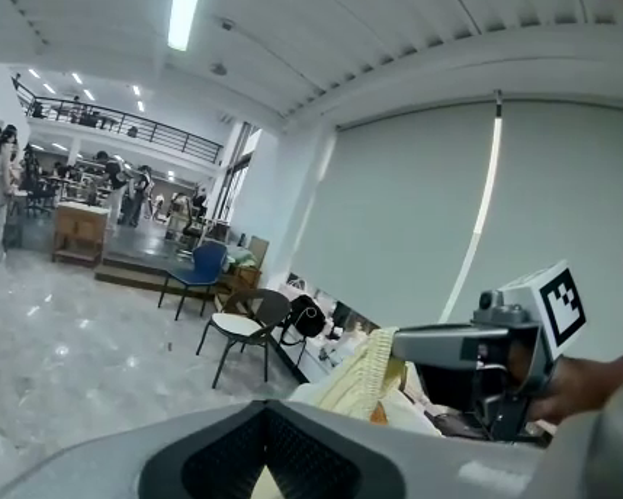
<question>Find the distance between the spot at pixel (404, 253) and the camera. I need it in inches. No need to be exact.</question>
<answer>62 in from the camera.</answer>
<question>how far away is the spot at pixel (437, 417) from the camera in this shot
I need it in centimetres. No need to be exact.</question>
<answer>About 98 cm.</answer>
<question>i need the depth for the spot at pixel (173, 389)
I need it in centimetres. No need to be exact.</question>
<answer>It's about 98 cm away.</answer>
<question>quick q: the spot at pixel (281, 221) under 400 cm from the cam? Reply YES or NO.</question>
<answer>YES.</answer>
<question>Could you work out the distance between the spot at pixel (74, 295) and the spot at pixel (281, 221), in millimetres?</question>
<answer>Estimated: 2383 mm.</answer>
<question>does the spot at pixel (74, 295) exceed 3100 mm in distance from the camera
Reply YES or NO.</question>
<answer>NO.</answer>
